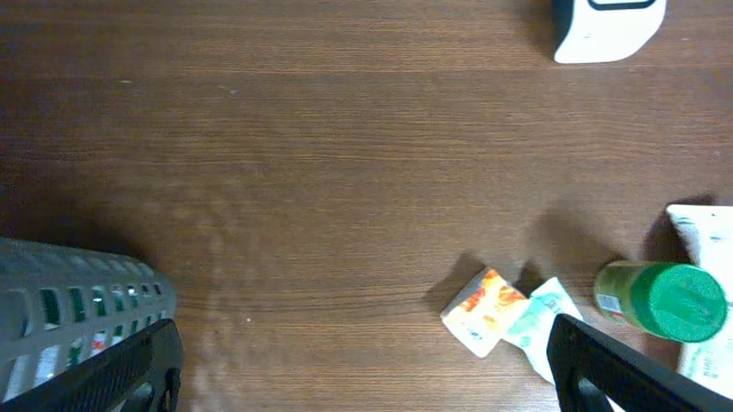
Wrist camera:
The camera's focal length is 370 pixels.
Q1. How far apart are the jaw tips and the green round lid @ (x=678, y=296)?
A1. 13.7 inches

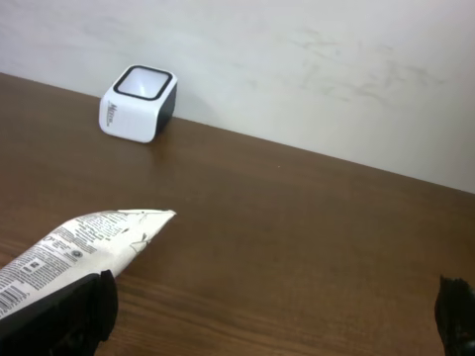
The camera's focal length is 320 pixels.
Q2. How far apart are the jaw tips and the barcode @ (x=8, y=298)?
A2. 7.9 inches

